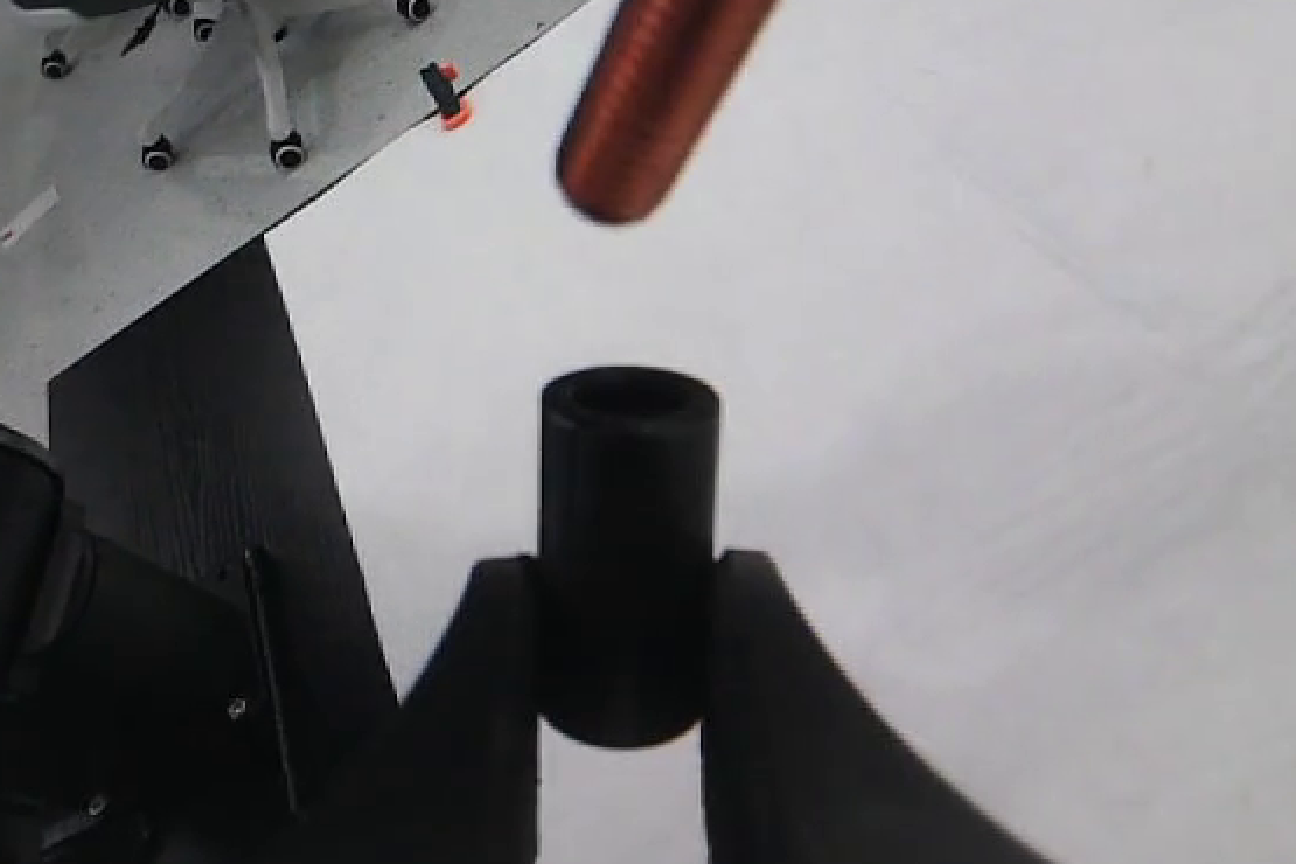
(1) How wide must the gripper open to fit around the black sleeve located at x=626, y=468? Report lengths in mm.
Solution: 17 millimeters.
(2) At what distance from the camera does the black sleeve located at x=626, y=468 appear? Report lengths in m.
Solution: 0.106 meters.
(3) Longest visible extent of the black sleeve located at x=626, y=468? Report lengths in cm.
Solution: 3.8 centimeters.
